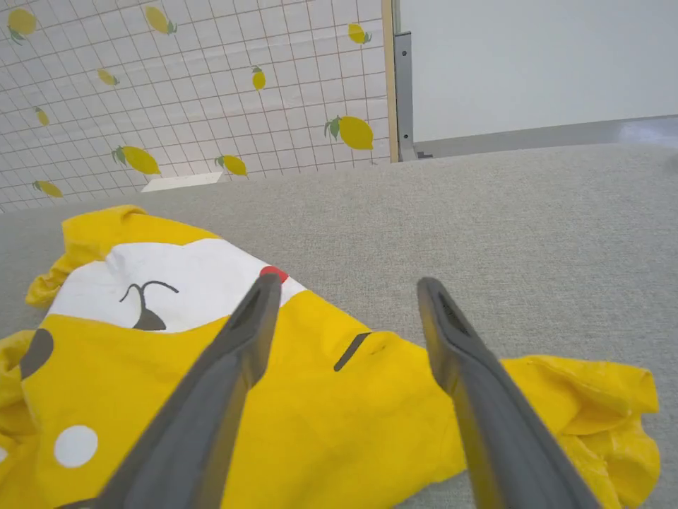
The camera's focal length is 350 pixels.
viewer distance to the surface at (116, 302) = 22.0 cm
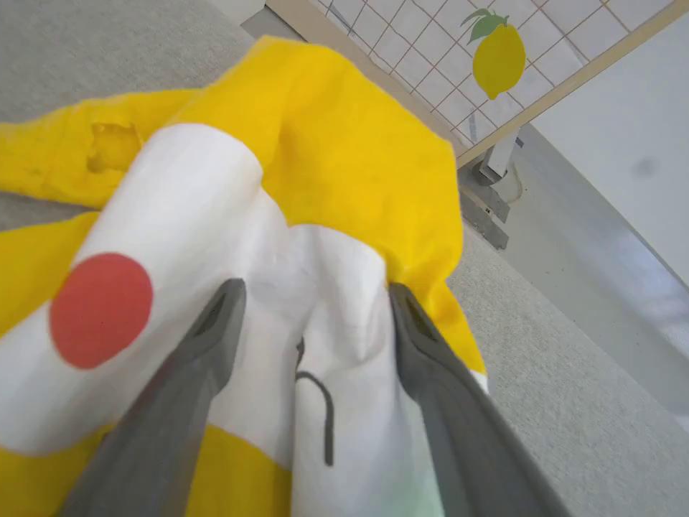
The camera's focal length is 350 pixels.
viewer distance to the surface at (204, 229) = 8.2 cm
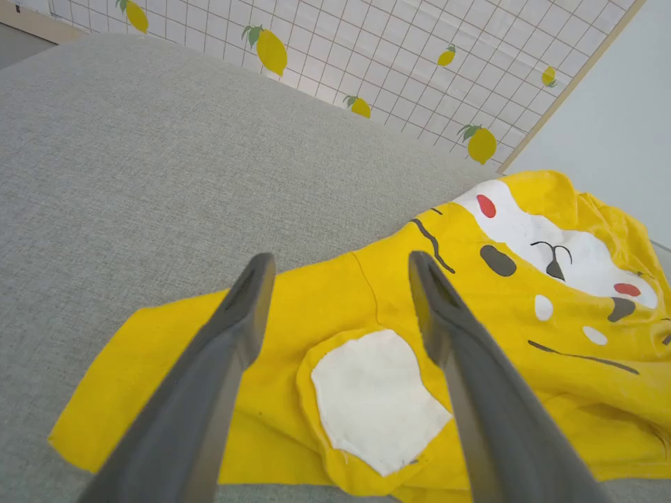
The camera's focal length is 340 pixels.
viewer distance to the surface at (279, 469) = 14.0 cm
